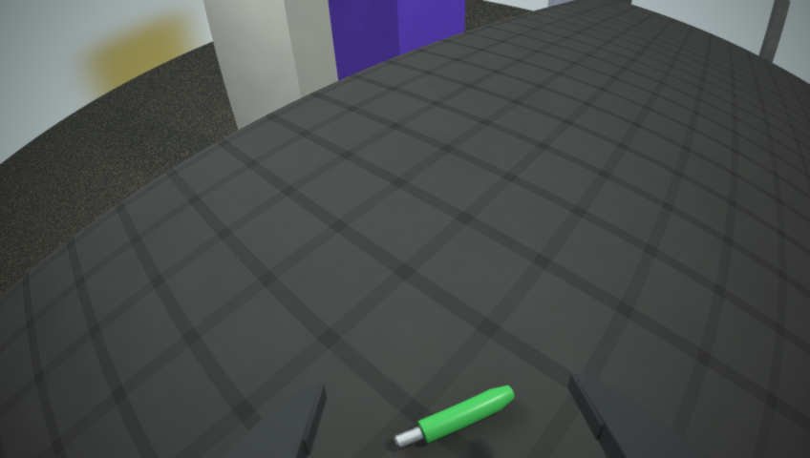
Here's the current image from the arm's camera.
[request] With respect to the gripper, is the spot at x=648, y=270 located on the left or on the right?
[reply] right
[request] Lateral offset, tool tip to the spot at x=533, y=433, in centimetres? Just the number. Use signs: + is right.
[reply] 3.7
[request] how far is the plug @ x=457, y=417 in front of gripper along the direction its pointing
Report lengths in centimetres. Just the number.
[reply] 1.9
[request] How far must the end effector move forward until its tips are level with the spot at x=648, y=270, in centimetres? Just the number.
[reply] 8.5
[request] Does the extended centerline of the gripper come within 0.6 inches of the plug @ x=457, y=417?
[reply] Nope.
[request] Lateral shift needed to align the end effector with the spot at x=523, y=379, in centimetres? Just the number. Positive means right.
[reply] 3.6
